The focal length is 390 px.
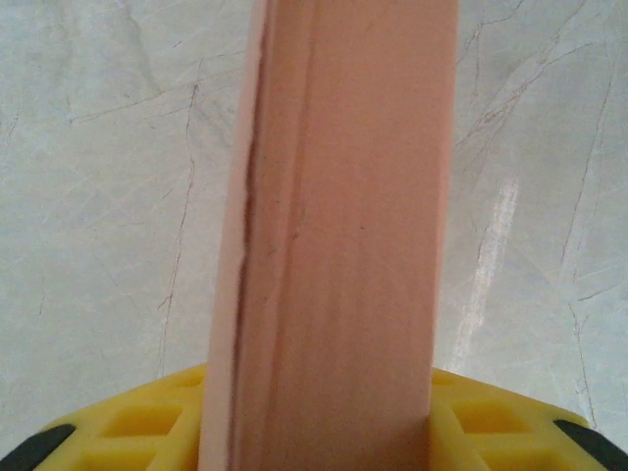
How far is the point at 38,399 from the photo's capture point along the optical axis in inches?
6.14

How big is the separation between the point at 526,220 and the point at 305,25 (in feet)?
0.494

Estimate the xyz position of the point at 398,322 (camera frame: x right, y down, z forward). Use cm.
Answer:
(1.5, 1.4, 6.5)

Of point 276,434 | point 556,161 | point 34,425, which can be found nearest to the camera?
point 276,434

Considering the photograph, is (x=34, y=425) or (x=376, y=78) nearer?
(x=376, y=78)

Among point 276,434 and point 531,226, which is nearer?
point 276,434

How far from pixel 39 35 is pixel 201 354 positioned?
16.5 cm

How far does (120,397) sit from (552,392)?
17.4cm

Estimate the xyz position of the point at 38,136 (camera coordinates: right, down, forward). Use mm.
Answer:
(-121, -45, 171)

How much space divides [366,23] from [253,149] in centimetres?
3.2

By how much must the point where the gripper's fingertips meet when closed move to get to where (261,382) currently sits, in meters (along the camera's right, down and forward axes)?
(-0.008, -0.012, -0.031)

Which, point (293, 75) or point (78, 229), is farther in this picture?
point (78, 229)

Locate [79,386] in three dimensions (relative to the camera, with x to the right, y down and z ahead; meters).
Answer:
(-0.094, 0.062, 0.158)

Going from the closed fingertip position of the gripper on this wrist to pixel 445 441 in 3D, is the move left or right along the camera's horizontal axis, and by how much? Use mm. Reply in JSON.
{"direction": "right", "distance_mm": 20}

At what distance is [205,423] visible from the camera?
0.211 ft

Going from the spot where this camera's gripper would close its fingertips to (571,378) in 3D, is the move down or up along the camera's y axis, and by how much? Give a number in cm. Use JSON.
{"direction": "down", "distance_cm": 2.7}

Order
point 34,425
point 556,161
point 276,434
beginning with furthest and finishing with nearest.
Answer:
point 556,161
point 34,425
point 276,434

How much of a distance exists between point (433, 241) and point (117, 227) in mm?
145

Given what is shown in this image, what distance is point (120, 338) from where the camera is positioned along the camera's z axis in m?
0.161

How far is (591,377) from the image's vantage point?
0.167 metres

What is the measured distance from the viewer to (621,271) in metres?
0.174

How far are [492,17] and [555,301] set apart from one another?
0.141m

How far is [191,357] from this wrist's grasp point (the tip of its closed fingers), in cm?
8.6

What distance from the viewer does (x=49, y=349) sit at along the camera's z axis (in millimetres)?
159

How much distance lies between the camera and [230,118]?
17.6 centimetres

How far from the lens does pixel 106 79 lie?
6.94 inches

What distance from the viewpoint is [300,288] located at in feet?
0.209
